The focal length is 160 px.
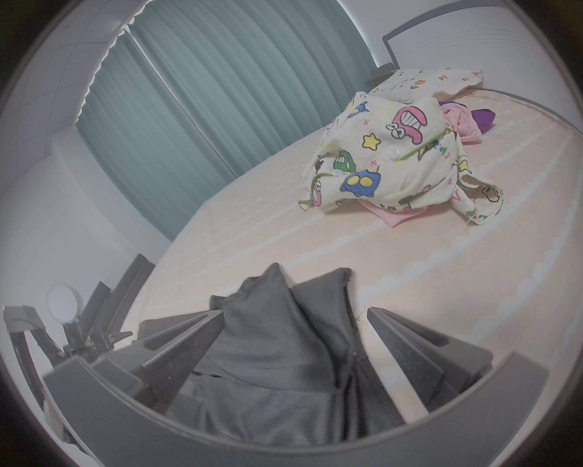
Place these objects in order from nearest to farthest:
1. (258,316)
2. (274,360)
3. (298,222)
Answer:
(274,360) < (258,316) < (298,222)

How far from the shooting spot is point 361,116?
156 millimetres

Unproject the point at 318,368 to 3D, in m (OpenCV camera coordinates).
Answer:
(0.021, 0.104, 0.099)

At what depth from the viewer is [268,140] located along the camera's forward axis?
51.98 inches

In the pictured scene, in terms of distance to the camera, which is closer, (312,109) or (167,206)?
(312,109)

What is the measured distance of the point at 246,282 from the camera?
21.1 centimetres

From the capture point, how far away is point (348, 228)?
210 mm

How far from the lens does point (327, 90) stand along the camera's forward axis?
1.044 metres

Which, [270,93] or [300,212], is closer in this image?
[300,212]

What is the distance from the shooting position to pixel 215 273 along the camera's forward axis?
0.320 meters

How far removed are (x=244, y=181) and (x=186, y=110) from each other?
110.0 cm

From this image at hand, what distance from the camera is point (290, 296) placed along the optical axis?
153 mm

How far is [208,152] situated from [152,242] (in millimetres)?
1590

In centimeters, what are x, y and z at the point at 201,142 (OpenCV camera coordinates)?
(-88.4, -89.7, 128.1)

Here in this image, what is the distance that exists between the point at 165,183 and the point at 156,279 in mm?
1486

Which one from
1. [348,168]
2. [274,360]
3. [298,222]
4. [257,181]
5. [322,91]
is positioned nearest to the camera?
[274,360]

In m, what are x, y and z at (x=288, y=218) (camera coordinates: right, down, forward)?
(-0.007, -0.032, 0.313)

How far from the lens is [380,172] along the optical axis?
14.1 centimetres

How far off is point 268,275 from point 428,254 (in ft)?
0.606

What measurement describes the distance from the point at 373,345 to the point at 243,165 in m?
1.654

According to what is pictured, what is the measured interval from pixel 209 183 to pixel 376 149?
1.784 metres

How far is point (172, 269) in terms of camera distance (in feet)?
1.731
